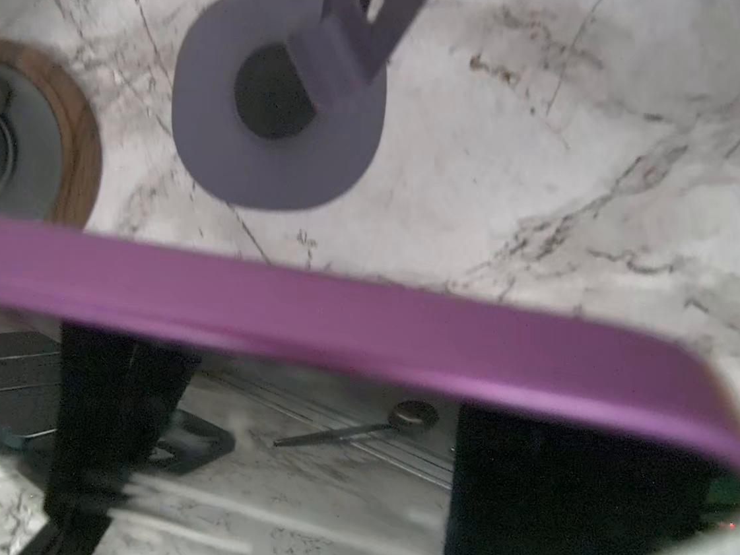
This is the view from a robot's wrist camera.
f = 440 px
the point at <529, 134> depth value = 0.186 meters.
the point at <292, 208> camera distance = 0.169 meters.
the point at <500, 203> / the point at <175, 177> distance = 0.123 meters.
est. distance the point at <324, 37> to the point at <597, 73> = 0.116 meters.
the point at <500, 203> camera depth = 0.184 meters.
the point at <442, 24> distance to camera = 0.182 meters.
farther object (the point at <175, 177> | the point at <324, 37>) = The point at <175, 177>.
